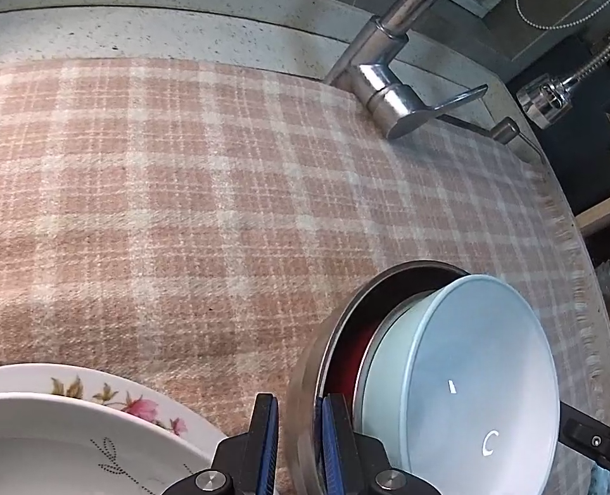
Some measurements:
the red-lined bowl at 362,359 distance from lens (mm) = 124
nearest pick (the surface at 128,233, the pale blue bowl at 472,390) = pale blue bowl at 472,390
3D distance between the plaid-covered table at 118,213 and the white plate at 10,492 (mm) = 141
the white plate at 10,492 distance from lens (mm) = 90
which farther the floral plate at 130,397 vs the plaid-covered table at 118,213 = plaid-covered table
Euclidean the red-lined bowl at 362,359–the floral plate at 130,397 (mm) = 87
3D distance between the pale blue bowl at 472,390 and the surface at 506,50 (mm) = 607
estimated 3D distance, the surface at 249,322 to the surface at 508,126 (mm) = 429
